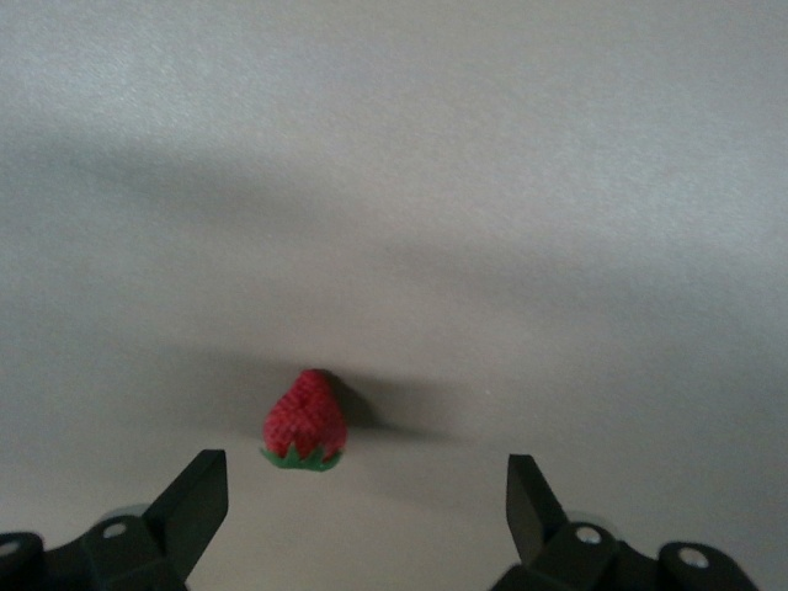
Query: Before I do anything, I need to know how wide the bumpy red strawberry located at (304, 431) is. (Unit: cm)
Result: Approx. 2.9 centimetres.
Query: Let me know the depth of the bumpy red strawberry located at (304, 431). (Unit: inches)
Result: Approx. 6.7 inches.
